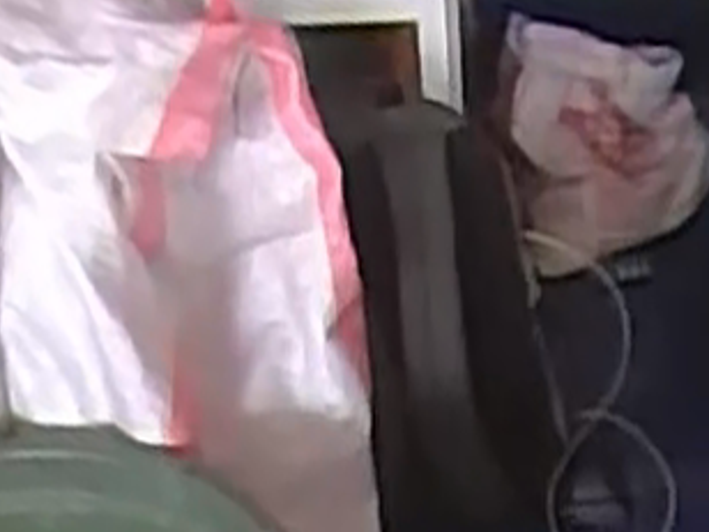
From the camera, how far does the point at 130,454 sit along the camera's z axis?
148.2 centimetres

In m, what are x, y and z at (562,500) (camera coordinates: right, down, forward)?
(0.211, 0.239, 1.832)

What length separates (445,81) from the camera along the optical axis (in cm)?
166.7

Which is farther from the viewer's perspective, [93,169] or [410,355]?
[410,355]

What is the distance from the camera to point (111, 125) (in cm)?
138.2

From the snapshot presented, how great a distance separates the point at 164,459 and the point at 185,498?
2.37 inches

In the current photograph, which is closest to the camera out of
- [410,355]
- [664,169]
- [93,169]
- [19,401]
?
[93,169]

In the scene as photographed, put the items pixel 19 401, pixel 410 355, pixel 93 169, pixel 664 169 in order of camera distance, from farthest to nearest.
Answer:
pixel 664 169, pixel 410 355, pixel 19 401, pixel 93 169

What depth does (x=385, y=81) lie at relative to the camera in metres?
1.626

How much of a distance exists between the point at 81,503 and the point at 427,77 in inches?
19.78

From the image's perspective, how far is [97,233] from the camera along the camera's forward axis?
4.730ft

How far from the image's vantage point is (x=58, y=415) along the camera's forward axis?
1.531 meters

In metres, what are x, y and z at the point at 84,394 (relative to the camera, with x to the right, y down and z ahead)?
(-0.221, 0.106, 1.516)

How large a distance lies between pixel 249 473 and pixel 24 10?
0.481 m

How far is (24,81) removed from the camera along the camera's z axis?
1388mm

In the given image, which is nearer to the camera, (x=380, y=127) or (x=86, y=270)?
(x=86, y=270)

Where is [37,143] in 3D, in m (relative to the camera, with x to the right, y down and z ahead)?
(-0.244, -0.095, 1.422)

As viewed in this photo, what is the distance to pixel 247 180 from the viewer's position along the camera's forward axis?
1559mm

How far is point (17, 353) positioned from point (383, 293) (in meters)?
0.402

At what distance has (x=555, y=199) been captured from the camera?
2307 mm

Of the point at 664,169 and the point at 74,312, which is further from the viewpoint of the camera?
the point at 664,169

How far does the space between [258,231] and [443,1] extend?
0.268 m

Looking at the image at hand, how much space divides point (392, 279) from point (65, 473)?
0.413 metres
